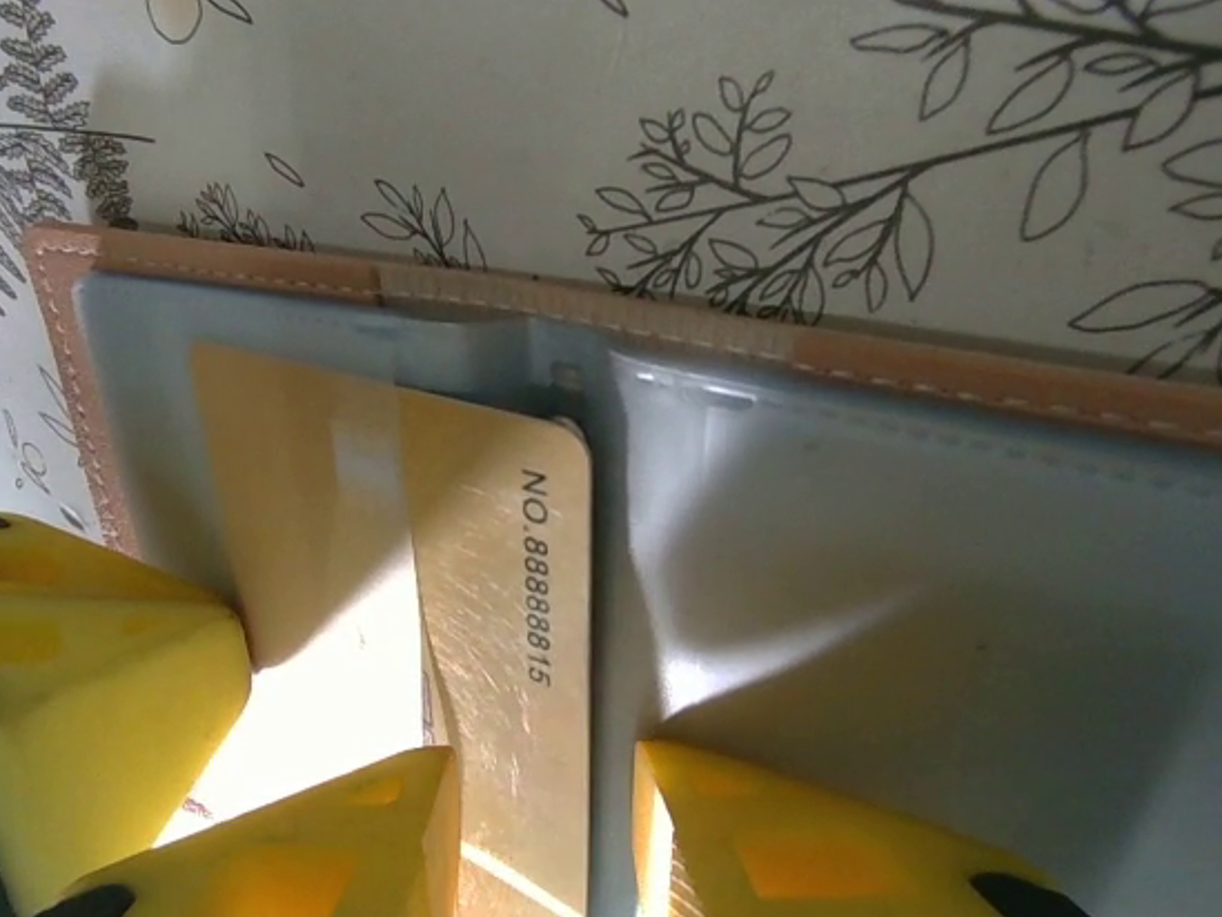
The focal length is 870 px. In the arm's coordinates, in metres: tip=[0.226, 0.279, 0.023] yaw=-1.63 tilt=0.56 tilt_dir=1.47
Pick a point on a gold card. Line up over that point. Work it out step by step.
Gold card: pixel (497, 679)
Spot straight below the gripper: (565, 764)
Gap right in the picture ~ -0.009 m
Gap up in the picture ~ 0.009 m
Picture right, in the arm's axes = (cos(yaw), sin(yaw)) = (cos(-1.63), sin(-1.63)) = (-0.059, -0.998)
Picture up, in the arm's axes = (-sin(yaw), cos(yaw)) = (0.998, -0.059)
Move = gap right * picture right + gap up * picture up = -0.009 * (-0.059, -0.998) + 0.009 * (0.998, -0.059) = (0.010, 0.008) m
New position = tip + move = (0.226, 0.279) + (0.010, 0.008) = (0.236, 0.287) m
Length of the move = sqrt(0.010**2 + 0.008**2) = 0.013 m
Already lined up (within 0.02 m)? 0.013 < 0.02, so yes
